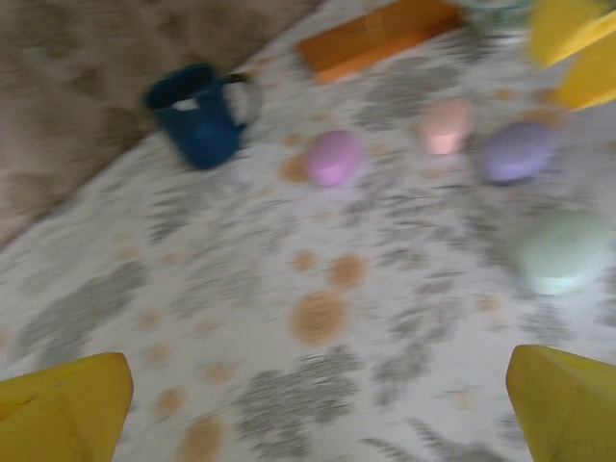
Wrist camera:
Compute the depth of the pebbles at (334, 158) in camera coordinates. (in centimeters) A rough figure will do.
34
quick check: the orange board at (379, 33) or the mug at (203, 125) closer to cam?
mug
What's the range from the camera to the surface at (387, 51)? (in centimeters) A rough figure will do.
48
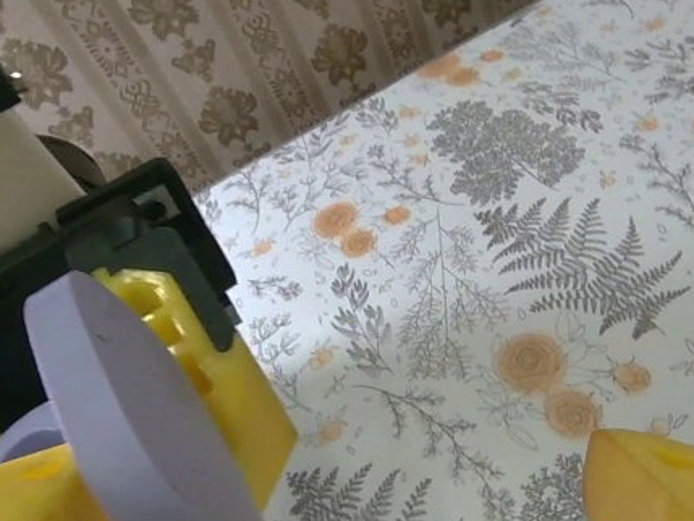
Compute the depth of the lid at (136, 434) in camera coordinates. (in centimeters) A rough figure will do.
8
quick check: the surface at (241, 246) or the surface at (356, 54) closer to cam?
surface at (241, 246)
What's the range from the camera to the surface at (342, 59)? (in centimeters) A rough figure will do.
70
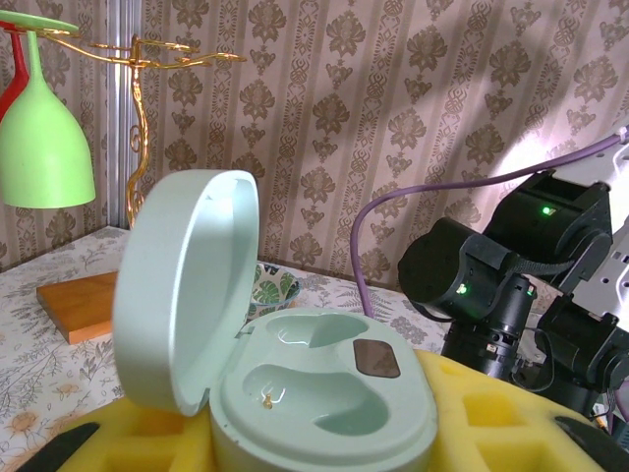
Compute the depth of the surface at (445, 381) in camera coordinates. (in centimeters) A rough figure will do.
7
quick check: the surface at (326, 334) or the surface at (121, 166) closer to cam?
surface at (326, 334)
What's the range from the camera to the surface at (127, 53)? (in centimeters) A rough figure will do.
69
